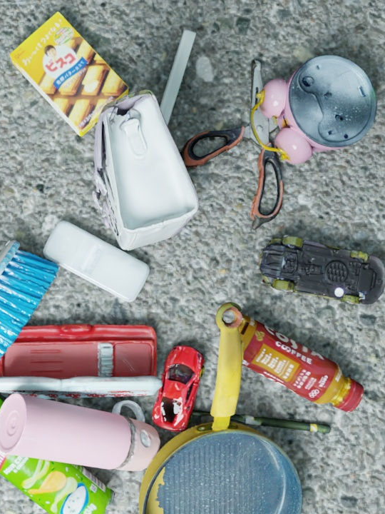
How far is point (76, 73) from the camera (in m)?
0.837
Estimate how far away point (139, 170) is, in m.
0.711
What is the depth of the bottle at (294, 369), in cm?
81.2
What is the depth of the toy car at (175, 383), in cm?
81.8
